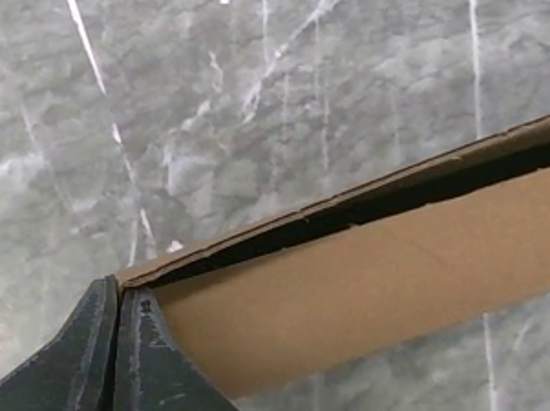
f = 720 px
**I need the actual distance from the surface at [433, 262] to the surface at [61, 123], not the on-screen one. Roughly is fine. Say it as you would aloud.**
Seven inches

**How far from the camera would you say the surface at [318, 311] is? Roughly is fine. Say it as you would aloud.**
Seven inches

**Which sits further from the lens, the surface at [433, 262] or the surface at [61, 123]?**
The surface at [61, 123]

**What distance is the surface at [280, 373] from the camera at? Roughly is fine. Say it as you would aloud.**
Seven inches

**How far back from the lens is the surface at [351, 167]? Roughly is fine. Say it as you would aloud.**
Thirteen inches

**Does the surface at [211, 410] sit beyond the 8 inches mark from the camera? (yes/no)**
No

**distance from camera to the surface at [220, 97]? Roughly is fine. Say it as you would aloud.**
Thirteen inches

